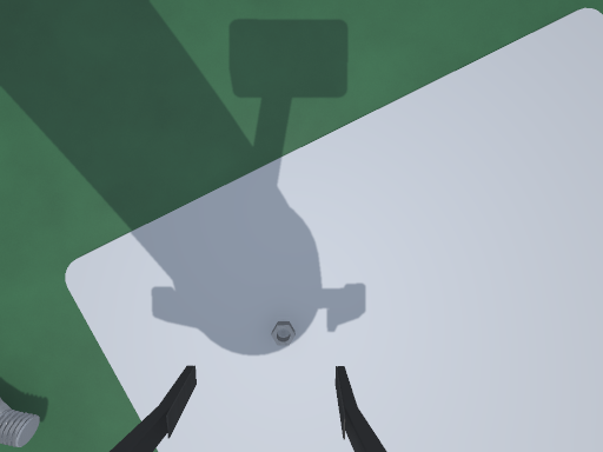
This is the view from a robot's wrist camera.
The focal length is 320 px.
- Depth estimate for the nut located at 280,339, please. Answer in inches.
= 8.0
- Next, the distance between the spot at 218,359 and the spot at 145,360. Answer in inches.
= 1.8
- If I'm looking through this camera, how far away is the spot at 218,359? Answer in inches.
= 8.1
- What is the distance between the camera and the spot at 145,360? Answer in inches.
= 8.0
